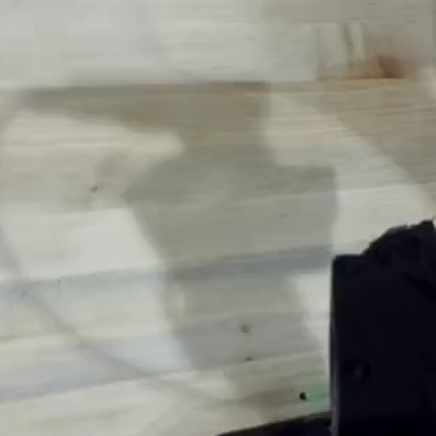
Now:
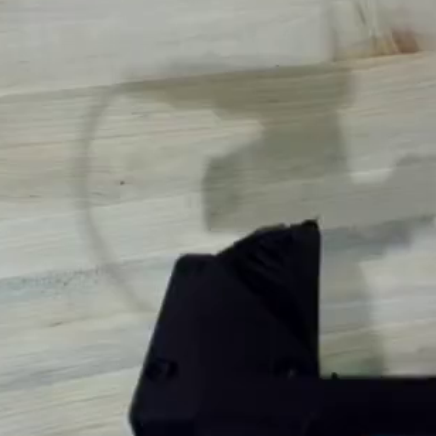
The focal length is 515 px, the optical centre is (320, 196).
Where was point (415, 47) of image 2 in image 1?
[398, 73]
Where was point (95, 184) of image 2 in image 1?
[62, 190]
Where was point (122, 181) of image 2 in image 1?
[92, 188]
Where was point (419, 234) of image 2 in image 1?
hidden
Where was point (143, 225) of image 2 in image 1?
[112, 236]
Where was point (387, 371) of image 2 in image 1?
hidden
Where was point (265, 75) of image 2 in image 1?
[250, 89]
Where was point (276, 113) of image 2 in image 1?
[259, 128]
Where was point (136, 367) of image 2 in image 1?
[93, 388]
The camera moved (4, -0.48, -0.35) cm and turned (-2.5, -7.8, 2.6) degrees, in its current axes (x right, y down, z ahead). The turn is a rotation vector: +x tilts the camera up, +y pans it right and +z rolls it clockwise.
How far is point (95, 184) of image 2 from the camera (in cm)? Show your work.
Match in image 1: (62, 190)
Lens distortion: small
Without the rotation = (62, 190) rotated by (2.5, 7.8, -2.6) degrees = (144, 178)
Shift in x = 144 - 95 = 49 px
Pixels from centre = 144 - 320 = -176 px
Depth = (focal length × move right - pixels from centre × move ahead) / shift = (515 × 4 - (-176) × (-0.35)) / 49 = (2060 - 61.6) / 49 = 1998.4 / 49 = 40.8 cm
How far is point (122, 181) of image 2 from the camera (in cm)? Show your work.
Match in image 1: (92, 188)
Lens distortion: small
Without the rotation = (92, 188) rotated by (2.5, 7.8, -2.6) degrees = (171, 175)
Shift in x = 171 - 122 = 49 px
Pixels from centre = 171 - 320 = -149 px
Depth = (focal length × move right - pixels from centre × move ahead) / shift = (515 × 4 - (-149) × (-0.35)) / 49 = (2060 - 52.15) / 49 = 2007.85 / 49 = 41.0 cm
